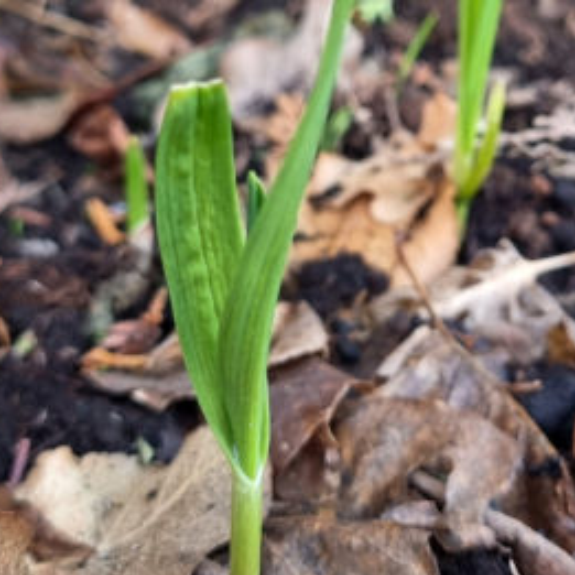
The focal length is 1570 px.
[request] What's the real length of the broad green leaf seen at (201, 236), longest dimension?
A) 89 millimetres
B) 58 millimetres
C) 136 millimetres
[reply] B) 58 millimetres
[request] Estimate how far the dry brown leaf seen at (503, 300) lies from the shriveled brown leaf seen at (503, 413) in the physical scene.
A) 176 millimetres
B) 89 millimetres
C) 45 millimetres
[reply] C) 45 millimetres
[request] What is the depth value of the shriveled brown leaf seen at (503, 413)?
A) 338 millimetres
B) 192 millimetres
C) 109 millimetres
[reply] A) 338 millimetres
